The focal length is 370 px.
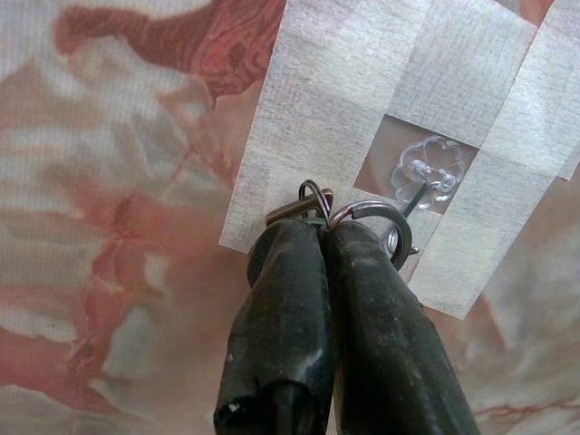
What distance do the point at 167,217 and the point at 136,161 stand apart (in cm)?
2.0

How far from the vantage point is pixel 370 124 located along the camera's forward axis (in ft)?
0.365

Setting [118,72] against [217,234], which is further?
[217,234]

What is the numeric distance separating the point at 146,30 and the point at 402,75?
0.072m

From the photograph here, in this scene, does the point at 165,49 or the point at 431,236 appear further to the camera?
the point at 431,236

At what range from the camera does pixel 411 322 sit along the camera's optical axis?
61mm

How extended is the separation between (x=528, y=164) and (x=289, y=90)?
8.4cm

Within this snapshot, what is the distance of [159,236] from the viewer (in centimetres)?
12.3

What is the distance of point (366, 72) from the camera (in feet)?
0.343

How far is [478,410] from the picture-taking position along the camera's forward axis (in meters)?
0.185

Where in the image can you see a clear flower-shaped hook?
(428, 169)

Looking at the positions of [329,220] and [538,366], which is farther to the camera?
[538,366]

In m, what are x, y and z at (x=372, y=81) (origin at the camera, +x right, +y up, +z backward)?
(0.025, 0.038, -0.106)

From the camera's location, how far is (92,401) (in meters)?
0.153

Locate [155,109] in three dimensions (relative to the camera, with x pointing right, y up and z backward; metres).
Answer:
(-0.038, 0.030, -0.105)

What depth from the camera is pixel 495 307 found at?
0.150m

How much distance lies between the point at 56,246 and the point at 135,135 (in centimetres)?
4.8

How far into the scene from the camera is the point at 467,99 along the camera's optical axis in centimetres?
11.0

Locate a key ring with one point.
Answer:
[314, 200]
